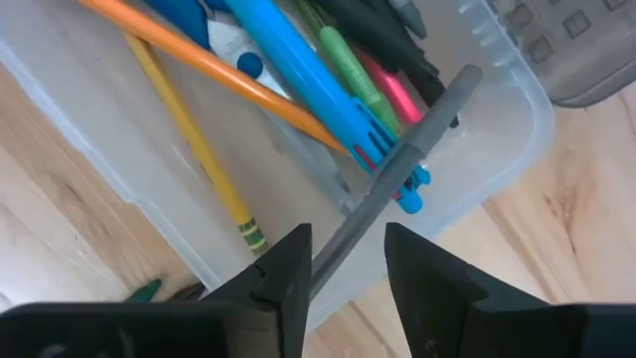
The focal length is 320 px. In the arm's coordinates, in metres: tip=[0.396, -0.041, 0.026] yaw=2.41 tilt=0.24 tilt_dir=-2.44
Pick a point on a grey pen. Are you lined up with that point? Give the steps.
Grey pen: pixel (418, 142)
Where the gripper would land: (348, 230)
Offset right in the picture ≈ 0.027 m
Offset up in the picture ≈ 0.031 m
Picture right, in the arm's axes = (cos(yaw), sin(yaw)) = (cos(2.41), sin(2.41)) = (-0.744, 0.668)
Picture up, in the arm's axes = (-sin(yaw), cos(yaw)) = (-0.668, -0.744)
Move = offset right × picture right + offset up × picture up = 0.027 × (-0.744, 0.668) + 0.031 × (-0.668, -0.744) = (-0.041, -0.005) m
Goal = tip + move = (0.396, -0.041) + (-0.041, -0.005) = (0.355, -0.046) m
Distance to move = √((-0.041)² + (-0.005)²) = 0.041 m
Lined up (within 0.02 m)? 0.041 ≥ 0.02, so no
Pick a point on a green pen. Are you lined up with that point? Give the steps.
Green pen: pixel (334, 44)
Where the gripper would land: (348, 230)
Offset right in the picture ≈ -0.004 m
Offset up in the picture ≈ 0.069 m
Picture right, in the arm's axes = (cos(yaw), sin(yaw)) = (cos(2.41), sin(2.41)) = (-0.744, 0.668)
Picture up, in the arm's axes = (-sin(yaw), cos(yaw)) = (-0.668, -0.744)
Move = offset right × picture right + offset up × picture up = -0.004 × (-0.744, 0.668) + 0.069 × (-0.668, -0.744) = (-0.043, -0.054) m
Goal = tip + move = (0.396, -0.041) + (-0.043, -0.054) = (0.353, -0.095) m
Distance to move = √((-0.043)² + (-0.054)²) = 0.069 m
Lined up (within 0.02 m)? 0.069 ≥ 0.02, so no
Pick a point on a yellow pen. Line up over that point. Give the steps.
Yellow pen: pixel (140, 48)
Where the gripper would land: (348, 230)
Offset right in the picture ≈ -0.081 m
Offset up in the picture ≈ 0.067 m
Picture right, in the arm's axes = (cos(yaw), sin(yaw)) = (cos(2.41), sin(2.41)) = (-0.744, 0.668)
Picture up, in the arm's axes = (-sin(yaw), cos(yaw)) = (-0.668, -0.744)
Move = offset right × picture right + offset up × picture up = -0.081 × (-0.744, 0.668) + 0.067 × (-0.668, -0.744) = (0.016, -0.104) m
Goal = tip + move = (0.396, -0.041) + (0.016, -0.104) = (0.412, -0.145) m
Distance to move = √(0.016² + (-0.104)²) = 0.105 m
Lined up to begin with (within 0.02 m)? 0.105 ≥ 0.02, so no
